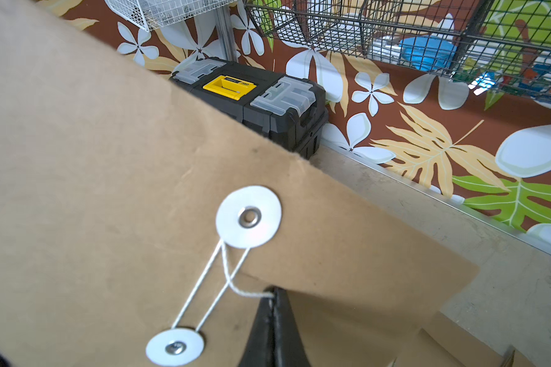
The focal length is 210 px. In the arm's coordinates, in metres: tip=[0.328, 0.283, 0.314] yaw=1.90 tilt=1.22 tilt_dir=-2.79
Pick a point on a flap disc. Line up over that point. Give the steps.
Flap disc: at (248, 217)
Where the gripper would land: (273, 299)
Gap right in the image ≈ -0.007 m
Gap up in the image ≈ 0.015 m
Image right, in the arm's axes = (cos(yaw), sin(yaw)) = (cos(1.90), sin(1.90)) = (-0.323, 0.946)
Image up, in the arm's axes = (-sin(yaw), cos(yaw)) = (-0.946, -0.323)
Move = gap right · image right + gap up · image up = -0.007 · (-0.323, 0.946) + 0.015 · (-0.946, -0.323) = (-0.012, -0.011) m
New position = tip + move = (0.328, 0.283) + (-0.012, -0.011) = (0.316, 0.272) m
Length of the move = √((-0.012)² + (-0.011)²) = 0.016 m
Already lined up (within 0.02 m)? 0.016 < 0.02, so yes
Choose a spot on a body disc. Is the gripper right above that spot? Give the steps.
Body disc: at (174, 347)
Where the gripper would land: (273, 299)
Gap right in the image ≈ -0.042 m
Gap up in the image ≈ -0.016 m
Image right, in the arm's axes = (cos(yaw), sin(yaw)) = (cos(1.90), sin(1.90)) = (-0.323, 0.946)
Image up, in the arm's axes = (-sin(yaw), cos(yaw)) = (-0.946, -0.323)
Move = gap right · image right + gap up · image up = -0.042 · (-0.323, 0.946) + (-0.016) · (-0.946, -0.323) = (0.029, -0.035) m
New position = tip + move = (0.328, 0.283) + (0.029, -0.035) = (0.357, 0.248) m
Length of the move = √(0.029² + (-0.035)²) = 0.045 m
Lined up (within 0.02 m)? 0.045 ≥ 0.02, so no
